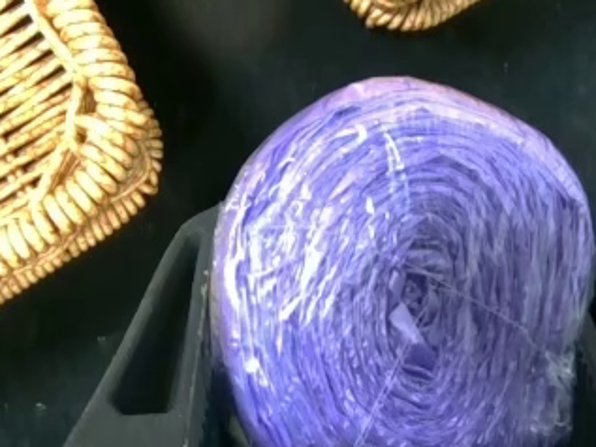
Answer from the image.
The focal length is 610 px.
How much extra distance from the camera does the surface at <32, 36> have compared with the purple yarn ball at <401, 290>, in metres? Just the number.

0.103

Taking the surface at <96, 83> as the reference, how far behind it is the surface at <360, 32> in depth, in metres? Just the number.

0.070

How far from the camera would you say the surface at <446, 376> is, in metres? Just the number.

0.075

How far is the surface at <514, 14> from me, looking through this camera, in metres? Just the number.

0.197

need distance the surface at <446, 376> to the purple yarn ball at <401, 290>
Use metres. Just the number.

0.013

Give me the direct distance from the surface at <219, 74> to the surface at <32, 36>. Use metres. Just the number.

0.053

